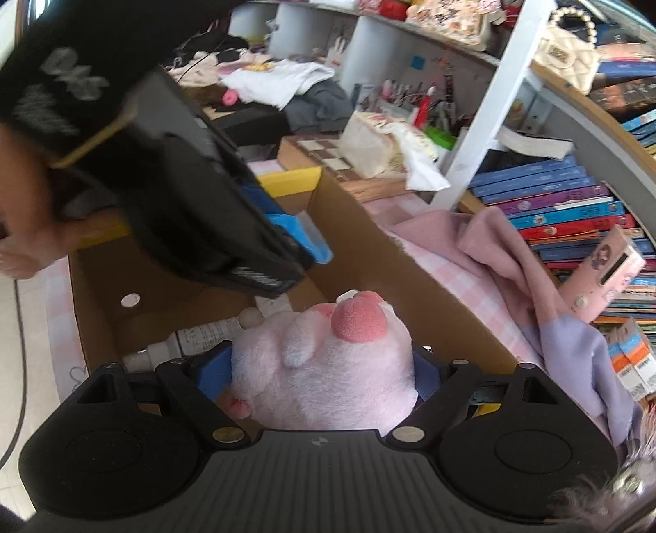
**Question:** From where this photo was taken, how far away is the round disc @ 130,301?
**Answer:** Approx. 22.7 cm.

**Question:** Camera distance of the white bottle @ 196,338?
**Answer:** Approx. 21.1 cm.

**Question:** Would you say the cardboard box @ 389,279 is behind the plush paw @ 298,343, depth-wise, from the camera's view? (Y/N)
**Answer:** Y.

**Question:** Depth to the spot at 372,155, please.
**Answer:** Approx. 38.9 cm.

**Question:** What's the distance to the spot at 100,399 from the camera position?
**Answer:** Approx. 6.6 cm.

